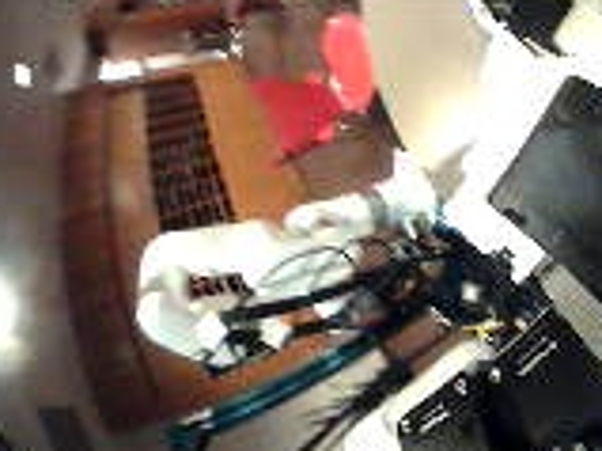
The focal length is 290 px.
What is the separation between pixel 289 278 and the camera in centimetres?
47.4

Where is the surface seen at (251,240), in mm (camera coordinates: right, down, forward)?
(-78, 25, 477)

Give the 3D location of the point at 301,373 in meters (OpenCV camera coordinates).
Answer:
(-0.017, 0.371, 0.718)

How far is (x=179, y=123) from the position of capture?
3.80 m

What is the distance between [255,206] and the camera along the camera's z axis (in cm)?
358.4

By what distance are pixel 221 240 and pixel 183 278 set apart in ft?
0.32

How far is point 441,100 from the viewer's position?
406 mm

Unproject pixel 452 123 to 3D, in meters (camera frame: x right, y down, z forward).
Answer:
(0.240, -0.163, 0.401)

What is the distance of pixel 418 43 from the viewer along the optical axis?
402 millimetres

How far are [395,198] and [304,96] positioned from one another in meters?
0.93

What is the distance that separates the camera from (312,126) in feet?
4.12

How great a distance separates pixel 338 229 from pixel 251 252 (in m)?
0.16

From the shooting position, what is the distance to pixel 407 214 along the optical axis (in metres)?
0.64

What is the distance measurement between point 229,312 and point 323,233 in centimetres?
20.0

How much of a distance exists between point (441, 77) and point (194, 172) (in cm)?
358.6

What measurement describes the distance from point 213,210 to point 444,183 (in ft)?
10.77

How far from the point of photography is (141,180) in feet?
11.38

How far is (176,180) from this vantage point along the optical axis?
3536 millimetres
